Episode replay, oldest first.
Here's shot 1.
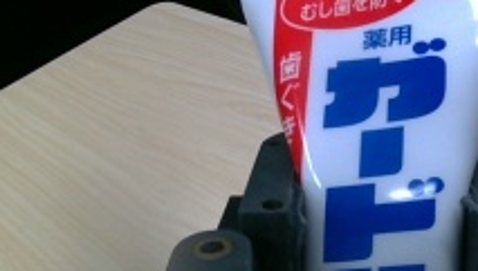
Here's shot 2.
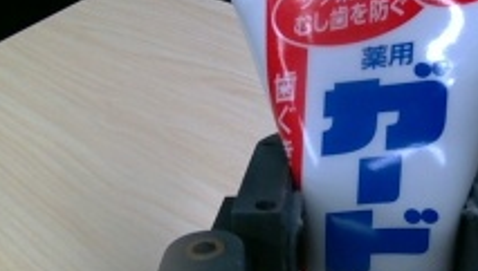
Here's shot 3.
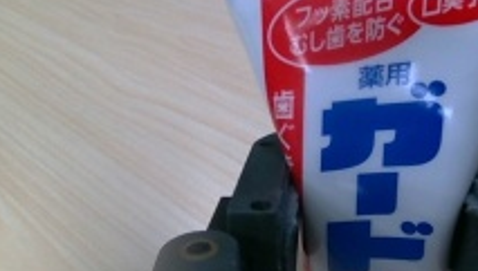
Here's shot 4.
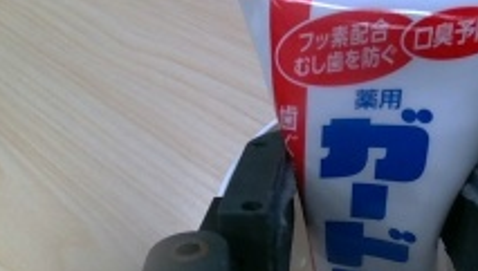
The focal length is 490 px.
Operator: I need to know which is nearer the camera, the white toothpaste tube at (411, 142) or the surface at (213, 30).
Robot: white toothpaste tube at (411, 142)
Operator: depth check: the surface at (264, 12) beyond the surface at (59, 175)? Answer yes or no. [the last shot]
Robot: No
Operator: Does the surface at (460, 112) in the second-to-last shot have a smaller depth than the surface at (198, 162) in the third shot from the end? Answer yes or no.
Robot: Yes
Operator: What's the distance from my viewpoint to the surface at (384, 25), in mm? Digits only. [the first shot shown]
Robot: 74
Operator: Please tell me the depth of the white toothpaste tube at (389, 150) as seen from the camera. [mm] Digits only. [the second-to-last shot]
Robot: 75
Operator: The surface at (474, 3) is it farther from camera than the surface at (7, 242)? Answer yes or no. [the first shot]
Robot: No
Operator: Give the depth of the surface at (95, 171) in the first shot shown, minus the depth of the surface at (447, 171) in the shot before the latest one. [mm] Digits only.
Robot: 344
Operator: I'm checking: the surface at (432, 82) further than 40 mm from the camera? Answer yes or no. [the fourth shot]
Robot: Yes
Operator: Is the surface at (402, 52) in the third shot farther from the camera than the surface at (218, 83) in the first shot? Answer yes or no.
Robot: No
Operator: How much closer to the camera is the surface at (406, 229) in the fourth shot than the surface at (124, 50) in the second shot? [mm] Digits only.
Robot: 408
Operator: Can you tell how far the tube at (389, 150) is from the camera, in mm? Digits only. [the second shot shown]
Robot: 75
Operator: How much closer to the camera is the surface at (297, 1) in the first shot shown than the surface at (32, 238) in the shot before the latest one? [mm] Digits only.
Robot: 194
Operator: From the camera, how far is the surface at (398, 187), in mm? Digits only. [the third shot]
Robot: 77
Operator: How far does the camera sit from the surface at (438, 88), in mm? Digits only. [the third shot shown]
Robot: 69
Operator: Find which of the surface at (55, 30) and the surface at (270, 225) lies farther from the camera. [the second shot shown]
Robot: surface at (55, 30)
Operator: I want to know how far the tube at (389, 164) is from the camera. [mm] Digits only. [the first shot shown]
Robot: 77
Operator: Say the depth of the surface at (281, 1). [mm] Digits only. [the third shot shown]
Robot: 71
